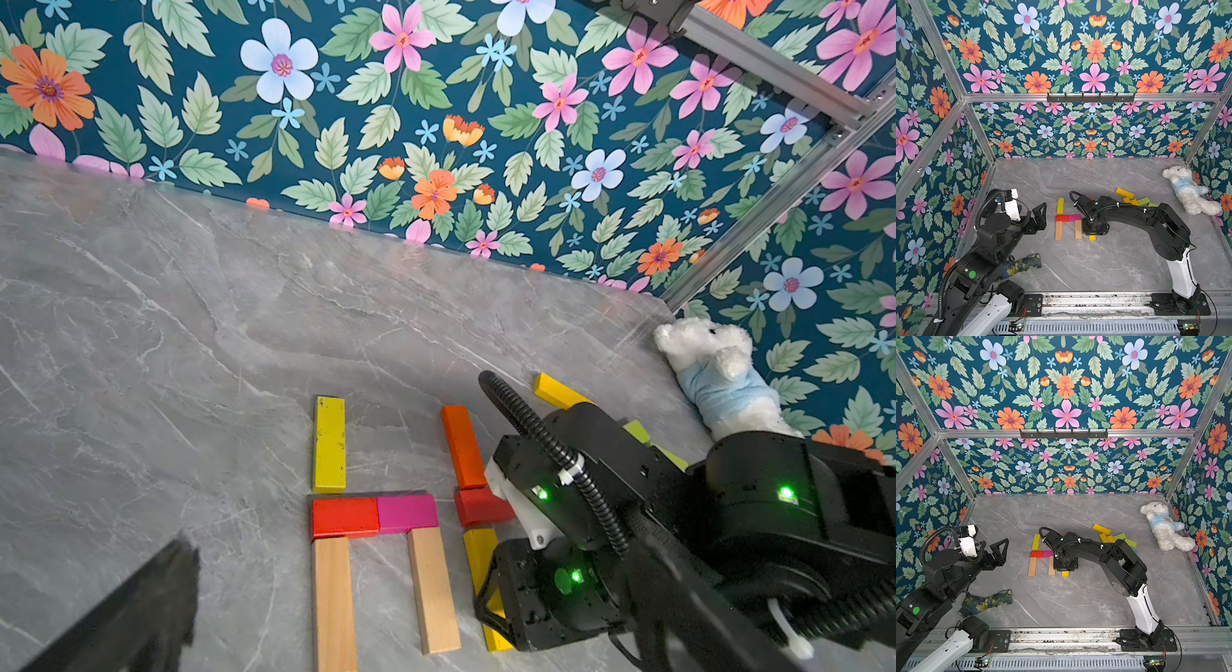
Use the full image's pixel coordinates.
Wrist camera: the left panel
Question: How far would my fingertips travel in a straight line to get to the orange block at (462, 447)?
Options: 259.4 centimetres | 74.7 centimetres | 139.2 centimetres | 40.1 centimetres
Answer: 40.1 centimetres

